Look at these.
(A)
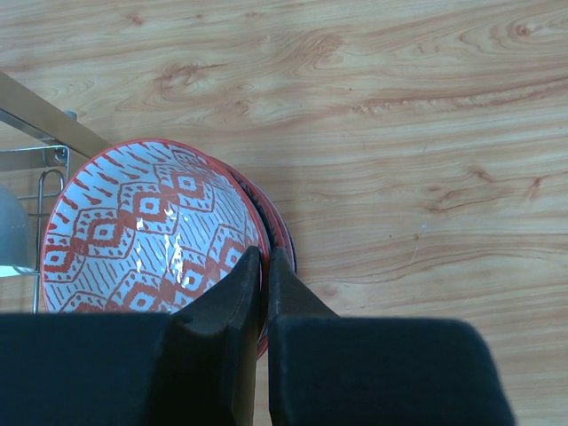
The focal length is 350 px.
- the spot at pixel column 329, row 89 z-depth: 273 mm.
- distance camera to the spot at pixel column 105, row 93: 287 mm.
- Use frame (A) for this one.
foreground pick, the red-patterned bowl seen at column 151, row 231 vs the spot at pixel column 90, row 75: The red-patterned bowl seen at column 151, row 231.
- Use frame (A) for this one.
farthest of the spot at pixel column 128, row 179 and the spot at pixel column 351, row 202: The spot at pixel column 351, row 202.
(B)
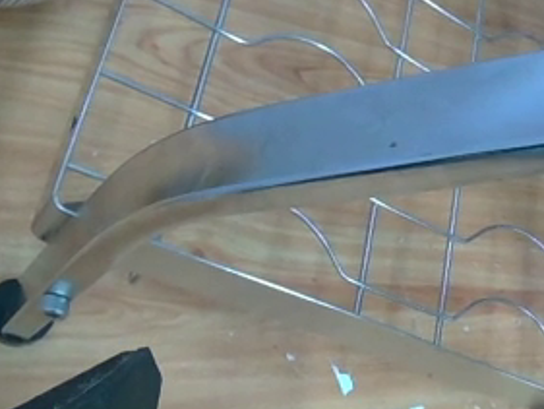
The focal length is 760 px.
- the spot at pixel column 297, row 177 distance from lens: 138 mm.
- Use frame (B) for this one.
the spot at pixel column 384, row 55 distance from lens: 407 mm.
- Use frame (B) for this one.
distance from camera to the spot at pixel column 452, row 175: 126 mm.
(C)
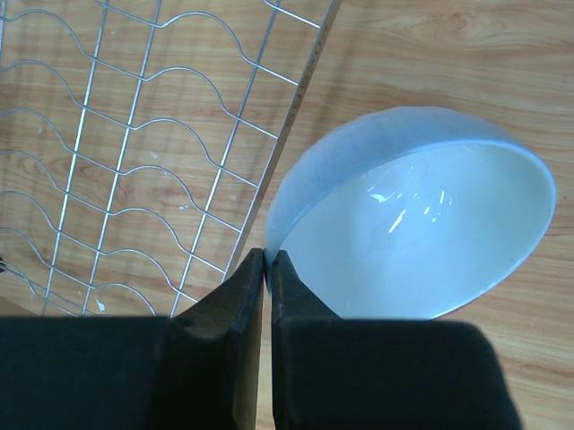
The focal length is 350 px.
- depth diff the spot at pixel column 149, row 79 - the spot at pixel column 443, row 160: 142 mm.
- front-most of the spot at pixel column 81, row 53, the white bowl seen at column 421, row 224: The white bowl seen at column 421, row 224.
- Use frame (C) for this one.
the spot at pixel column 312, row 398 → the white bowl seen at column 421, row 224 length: 166 mm.
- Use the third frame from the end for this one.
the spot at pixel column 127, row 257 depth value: 179 mm.
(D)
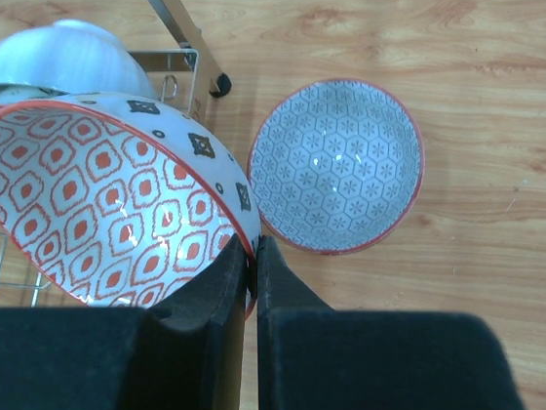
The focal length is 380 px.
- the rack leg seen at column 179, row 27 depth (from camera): 260 mm.
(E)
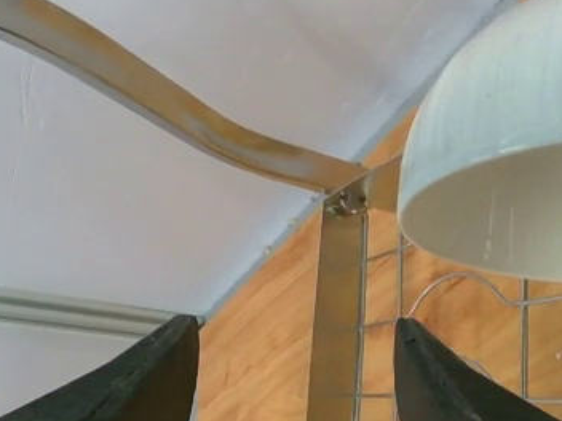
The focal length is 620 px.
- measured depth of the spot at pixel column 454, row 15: 407 mm.
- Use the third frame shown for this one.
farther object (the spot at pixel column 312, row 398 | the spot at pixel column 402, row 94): The spot at pixel column 402, row 94.
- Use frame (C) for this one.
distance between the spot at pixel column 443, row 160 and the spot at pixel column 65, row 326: 163 mm.
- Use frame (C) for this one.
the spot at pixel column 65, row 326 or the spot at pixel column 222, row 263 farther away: The spot at pixel column 222, row 263.
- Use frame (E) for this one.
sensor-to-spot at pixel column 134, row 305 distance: 768 mm.
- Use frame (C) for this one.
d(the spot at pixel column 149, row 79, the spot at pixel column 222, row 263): 179 mm.
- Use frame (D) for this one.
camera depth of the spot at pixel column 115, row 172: 168 mm.
